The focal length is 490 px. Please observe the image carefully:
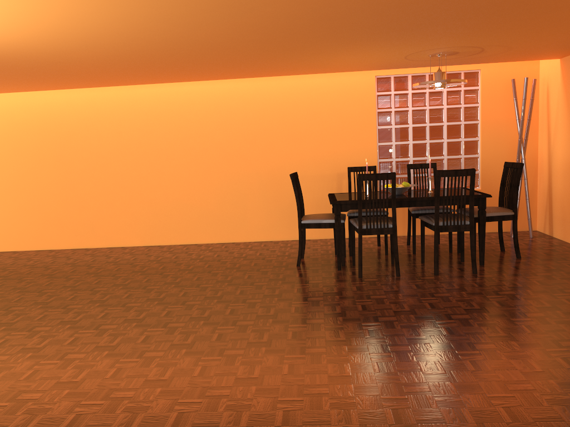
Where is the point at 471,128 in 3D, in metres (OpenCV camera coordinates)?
(1.96, -0.90, 5.20)

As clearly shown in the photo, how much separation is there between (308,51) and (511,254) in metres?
2.45

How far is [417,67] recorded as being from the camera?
4.72 meters

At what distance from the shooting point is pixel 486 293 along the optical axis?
10.7ft

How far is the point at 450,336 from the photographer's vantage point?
2.59 metres

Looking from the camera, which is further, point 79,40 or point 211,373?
point 79,40

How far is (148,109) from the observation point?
5.36 m

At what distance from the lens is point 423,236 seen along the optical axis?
411 cm

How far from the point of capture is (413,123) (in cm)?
523

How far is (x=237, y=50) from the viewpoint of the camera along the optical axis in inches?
136

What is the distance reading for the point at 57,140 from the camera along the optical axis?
547 centimetres

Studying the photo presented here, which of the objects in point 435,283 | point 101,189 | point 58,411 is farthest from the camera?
point 101,189

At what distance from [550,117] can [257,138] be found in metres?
2.96

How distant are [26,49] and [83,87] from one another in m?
1.88

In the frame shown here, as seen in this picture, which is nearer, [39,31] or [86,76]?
[39,31]

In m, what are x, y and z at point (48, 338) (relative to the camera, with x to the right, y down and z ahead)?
(-1.37, 0.73, 2.86)

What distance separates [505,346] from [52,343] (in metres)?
2.42

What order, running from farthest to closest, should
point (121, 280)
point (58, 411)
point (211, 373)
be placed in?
point (121, 280), point (211, 373), point (58, 411)

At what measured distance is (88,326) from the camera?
304 cm

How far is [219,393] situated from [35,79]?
3440mm

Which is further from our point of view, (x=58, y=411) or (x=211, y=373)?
(x=211, y=373)

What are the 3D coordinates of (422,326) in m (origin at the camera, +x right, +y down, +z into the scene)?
(0.77, 0.63, 2.74)

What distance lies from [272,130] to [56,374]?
11.5 ft
